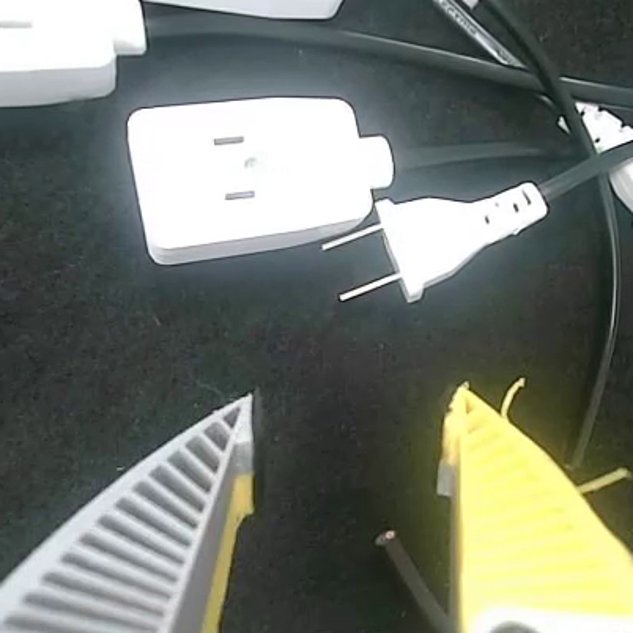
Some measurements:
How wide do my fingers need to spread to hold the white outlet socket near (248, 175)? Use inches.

roughly 1.3 inches

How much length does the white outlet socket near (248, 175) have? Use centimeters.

roughly 5.6 centimeters

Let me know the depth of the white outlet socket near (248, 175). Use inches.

roughly 5.9 inches

